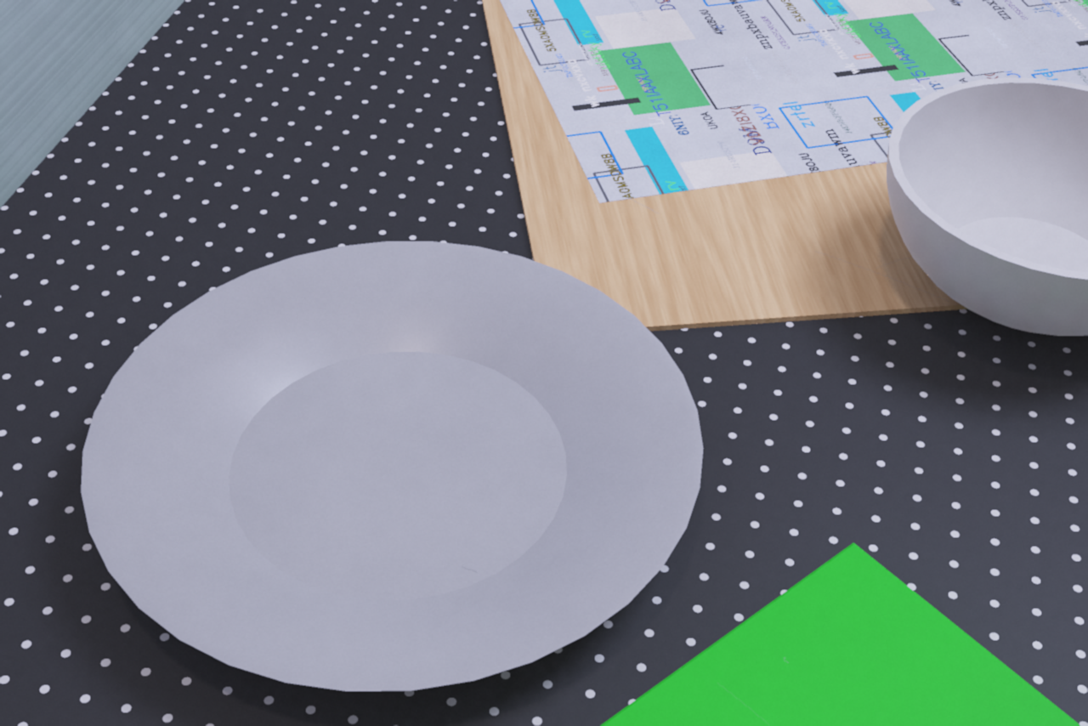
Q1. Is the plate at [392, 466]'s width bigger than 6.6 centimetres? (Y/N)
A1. Y

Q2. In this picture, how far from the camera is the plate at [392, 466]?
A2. About 37.4 centimetres from the camera.

